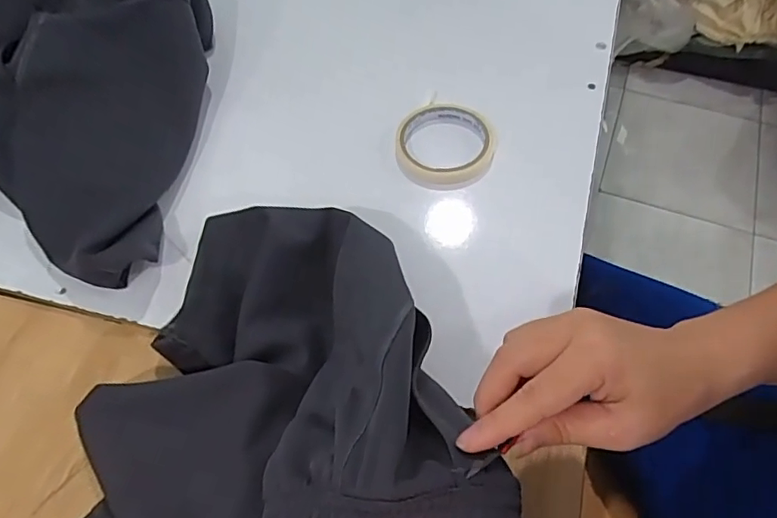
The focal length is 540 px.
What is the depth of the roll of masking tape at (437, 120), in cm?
51.6
